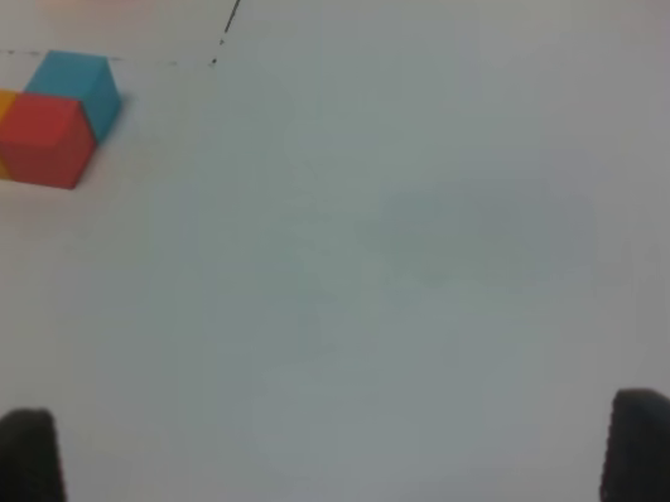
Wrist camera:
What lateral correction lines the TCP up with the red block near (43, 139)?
151 mm to the left
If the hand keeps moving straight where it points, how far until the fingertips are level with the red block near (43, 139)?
around 339 mm
